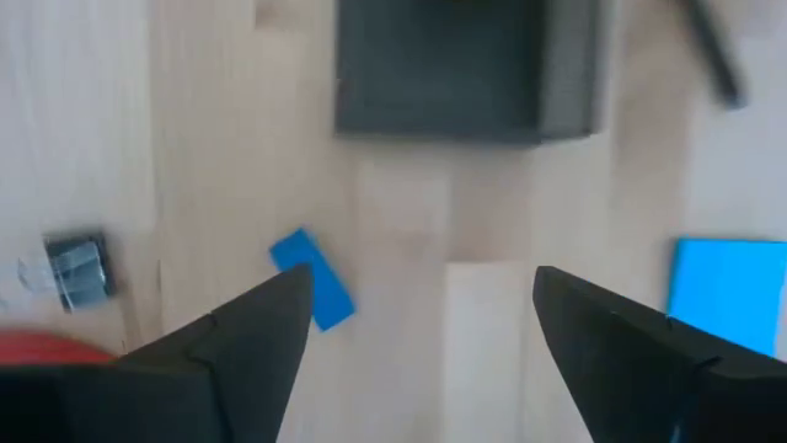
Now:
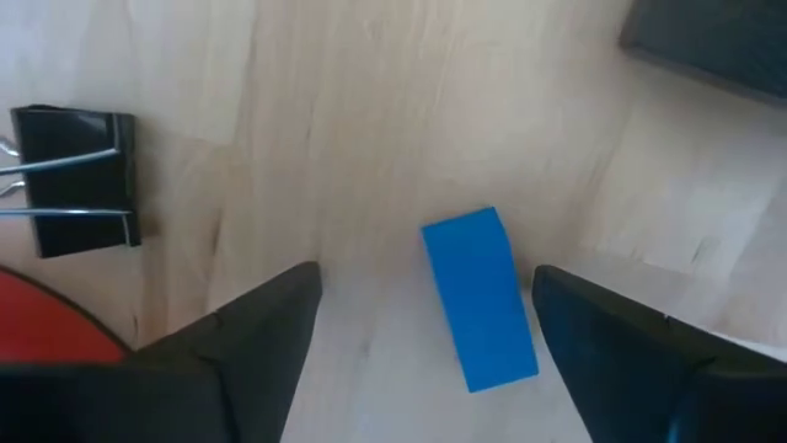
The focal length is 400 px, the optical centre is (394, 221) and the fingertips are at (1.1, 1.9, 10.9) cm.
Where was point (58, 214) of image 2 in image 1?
[72, 291]
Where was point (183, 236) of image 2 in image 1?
[140, 285]
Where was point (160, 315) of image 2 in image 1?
[136, 334]
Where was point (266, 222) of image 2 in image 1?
[184, 266]
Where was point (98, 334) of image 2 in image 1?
[103, 354]
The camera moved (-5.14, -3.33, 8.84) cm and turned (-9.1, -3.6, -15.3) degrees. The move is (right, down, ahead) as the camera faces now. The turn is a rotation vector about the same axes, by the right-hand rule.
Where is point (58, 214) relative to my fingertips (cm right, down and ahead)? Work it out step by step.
Same point in image 1: (72, 291)
Lens distortion: small
Corrected for the turn = (72, 291) rotated by (9.1, 3.6, 15.3) degrees = (112, 146)
Disparity in y = 146 − 214 = -68 px
Pixels from centre = 146 − 221 = -75 px
Depth = (focal length × move down − pixels from centre × move ahead) ÷ disparity = (400 × (-3.33) − (-75) × 8.84) ÷ (-68) = (-1332 − (-663)) ÷ (-68) = -669 ÷ (-68) = 9.8 cm
Right of the camera ≈ -8.4 cm
Down from the camera ≈ -0.2 cm
From the fingertips = (right, down, depth) − fingertips = (-8.4, -0.2, 9.8) − (1.1, 1.9, 10.9) = (-9.5, -2.1, -1.1) cm
Between the fingers? no
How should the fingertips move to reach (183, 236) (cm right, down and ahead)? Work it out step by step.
Same point in image 1: (140, 285)
Lens distortion: small
Corrected for the turn = (140, 285) rotated by (9.1, 3.6, 15.3) degrees = (174, 157)
Disparity in y = 157 − 236 = -79 px
Pixels from centre = 157 − 221 = -64 px
Depth = (focal length × move down − pixels from centre × move ahead) ÷ disparity = (400 × (-3.33) − (-64) × 8.84) ÷ (-79) = (-1332 − (-565.76)) ÷ (-79) = -766.24 ÷ (-79) = 9.7 cm
Right of the camera = (x − centre x) × depth ÷ focal length = (183 − 394) × 9.7 ÷ 400 = -5.1 cm
Down from the camera = (y − centre y) × depth ÷ focal length = (236 − 221) × 9.7 ÷ 400 = 0.4 cm
From the fingertips = (right, down, depth) − fingertips = (-5.1, 0.4, 9.7) − (1.1, 1.9, 10.9) = (-6.2, -1.5, -1.2) cm
Between the fingers? no
